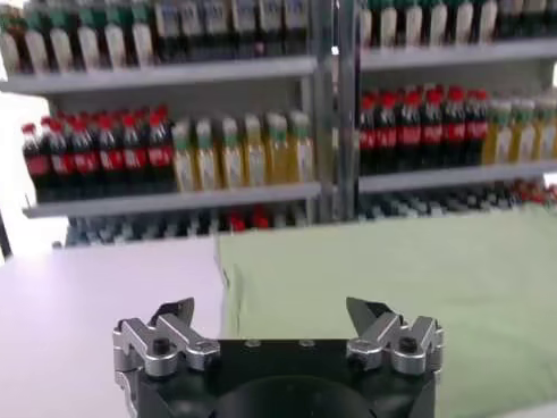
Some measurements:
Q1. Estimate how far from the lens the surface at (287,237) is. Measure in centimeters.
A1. 58.8 cm or so.

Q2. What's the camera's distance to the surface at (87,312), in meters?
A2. Approximately 0.411 m.

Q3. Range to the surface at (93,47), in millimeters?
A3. Around 993 mm.

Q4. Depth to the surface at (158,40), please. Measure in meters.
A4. The camera is 1.027 m from the surface at (158,40).

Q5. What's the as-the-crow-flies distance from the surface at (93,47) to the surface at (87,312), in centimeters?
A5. It comes to 86.0 cm.

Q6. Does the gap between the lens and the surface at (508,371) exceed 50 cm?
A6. no

